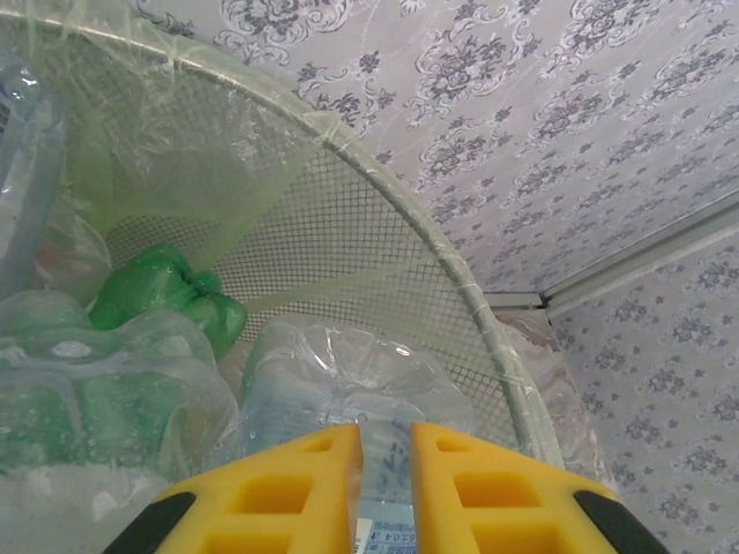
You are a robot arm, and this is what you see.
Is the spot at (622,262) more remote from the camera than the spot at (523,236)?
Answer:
yes
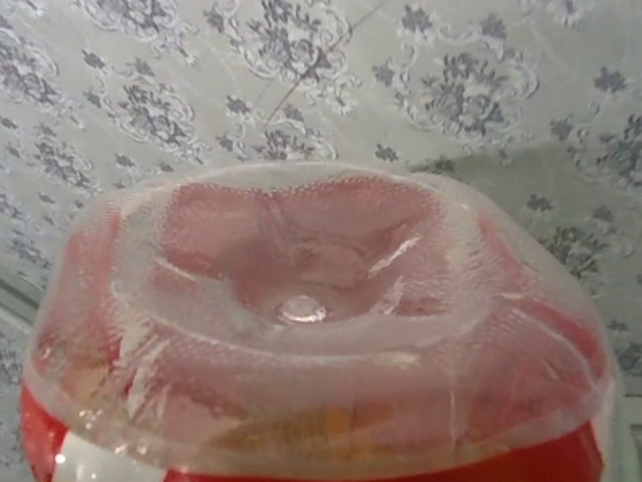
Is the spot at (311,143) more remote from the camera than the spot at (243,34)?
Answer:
yes
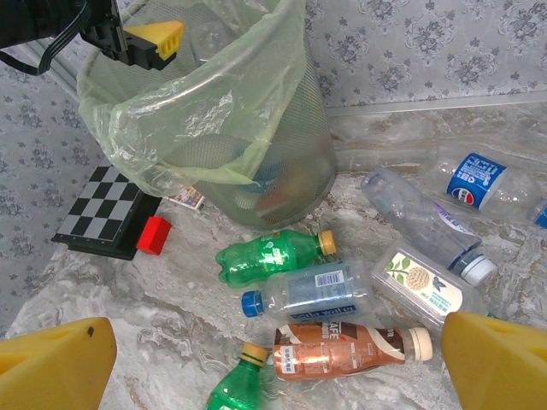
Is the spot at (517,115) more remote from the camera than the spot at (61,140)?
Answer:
no
